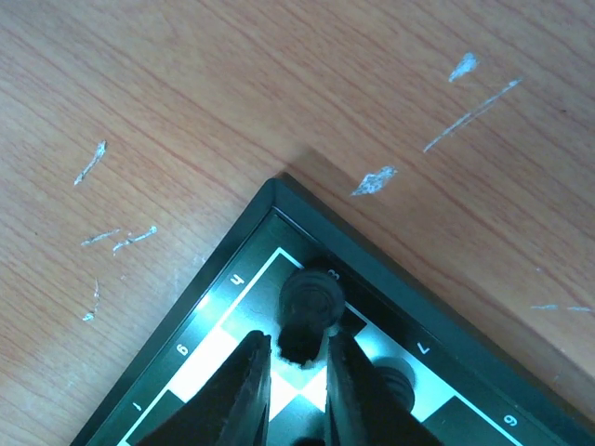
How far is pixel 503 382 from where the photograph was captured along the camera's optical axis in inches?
3.83

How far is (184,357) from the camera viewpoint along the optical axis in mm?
116

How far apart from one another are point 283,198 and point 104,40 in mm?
80

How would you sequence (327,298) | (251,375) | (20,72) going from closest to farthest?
1. (251,375)
2. (327,298)
3. (20,72)

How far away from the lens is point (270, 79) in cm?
10.8

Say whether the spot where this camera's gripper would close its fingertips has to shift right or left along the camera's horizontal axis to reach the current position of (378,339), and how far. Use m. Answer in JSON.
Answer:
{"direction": "right", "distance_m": 0.022}

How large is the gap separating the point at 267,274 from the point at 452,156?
0.204 feet

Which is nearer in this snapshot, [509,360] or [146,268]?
[509,360]

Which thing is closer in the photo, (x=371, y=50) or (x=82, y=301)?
(x=371, y=50)

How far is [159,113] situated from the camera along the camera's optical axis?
11.7cm

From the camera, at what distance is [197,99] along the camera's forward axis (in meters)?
0.114

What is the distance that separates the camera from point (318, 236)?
3.87 inches

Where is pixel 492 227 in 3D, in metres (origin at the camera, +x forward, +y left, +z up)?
(0.104, -0.056, -0.001)

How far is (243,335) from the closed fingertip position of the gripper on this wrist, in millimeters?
23

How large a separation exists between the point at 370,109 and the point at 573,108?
52 millimetres

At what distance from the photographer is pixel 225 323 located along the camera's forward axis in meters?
0.110

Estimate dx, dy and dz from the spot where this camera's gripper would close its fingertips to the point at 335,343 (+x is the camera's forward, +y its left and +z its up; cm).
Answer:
(-1.2, -0.7, 0.6)

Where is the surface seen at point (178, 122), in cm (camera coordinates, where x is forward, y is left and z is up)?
(11.7, 3.8, 3.2)

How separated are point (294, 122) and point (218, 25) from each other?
3.7 cm

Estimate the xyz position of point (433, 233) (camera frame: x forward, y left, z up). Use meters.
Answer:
(0.108, -0.040, -0.003)

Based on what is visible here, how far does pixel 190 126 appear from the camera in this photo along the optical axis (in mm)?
116

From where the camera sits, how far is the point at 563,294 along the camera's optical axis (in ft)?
0.342

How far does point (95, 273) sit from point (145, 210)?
35 mm

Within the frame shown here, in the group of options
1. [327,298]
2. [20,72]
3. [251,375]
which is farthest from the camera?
[20,72]

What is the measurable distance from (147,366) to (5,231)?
81 millimetres

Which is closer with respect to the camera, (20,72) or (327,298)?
(327,298)

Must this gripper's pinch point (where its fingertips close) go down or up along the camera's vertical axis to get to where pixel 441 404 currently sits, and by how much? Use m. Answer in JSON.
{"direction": "down", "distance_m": 0.018}
